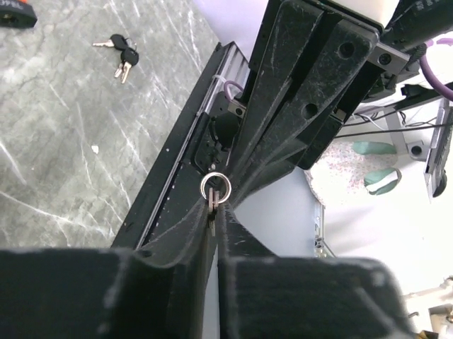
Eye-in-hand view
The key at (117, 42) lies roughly 32.7 centimetres from the fingertips.
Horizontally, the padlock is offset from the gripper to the left.
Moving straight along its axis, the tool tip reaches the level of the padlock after 19.7 centimetres.
